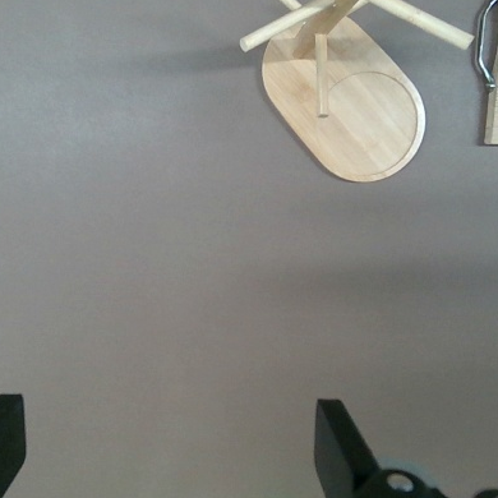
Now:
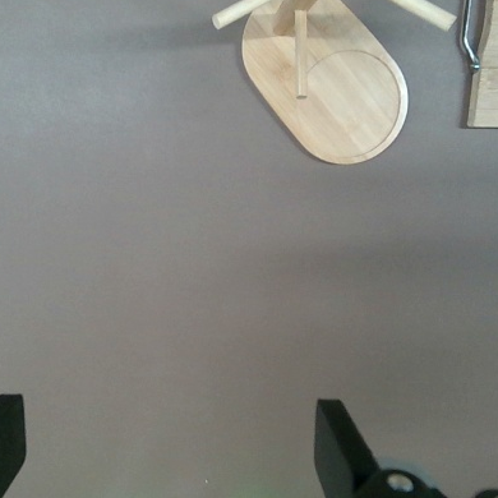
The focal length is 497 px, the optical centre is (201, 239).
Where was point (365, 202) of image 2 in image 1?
[385, 219]
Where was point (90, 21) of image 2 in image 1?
[116, 47]
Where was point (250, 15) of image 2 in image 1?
[271, 40]
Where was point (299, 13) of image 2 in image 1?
[319, 37]
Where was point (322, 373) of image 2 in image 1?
[344, 390]
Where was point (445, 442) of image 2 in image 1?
[470, 462]
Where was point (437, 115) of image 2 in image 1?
[454, 133]
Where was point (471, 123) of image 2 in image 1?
[488, 140]
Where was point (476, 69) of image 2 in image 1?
[492, 88]
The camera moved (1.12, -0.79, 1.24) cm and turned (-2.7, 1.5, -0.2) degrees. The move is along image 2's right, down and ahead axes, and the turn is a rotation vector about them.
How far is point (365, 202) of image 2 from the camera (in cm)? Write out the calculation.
Same point in image 1: (385, 219)
Lens distortion: small
With the camera's turn undone = (385, 219) rotated by (2.7, -1.5, 0.2) degrees = (371, 196)
Parallax in x = 371 - 365 = 6 px, too small to triangulate
Depth by eye ~ 60.2 cm
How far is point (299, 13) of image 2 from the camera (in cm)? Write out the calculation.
Same point in image 1: (319, 37)
Lens distortion: small
With the camera's turn undone = (319, 37) rotated by (2.7, -1.5, 0.2) degrees = (308, 11)
Parallax in x = 308 - 299 = 9 px, too small to triangulate
Depth by eye ~ 42.2 cm
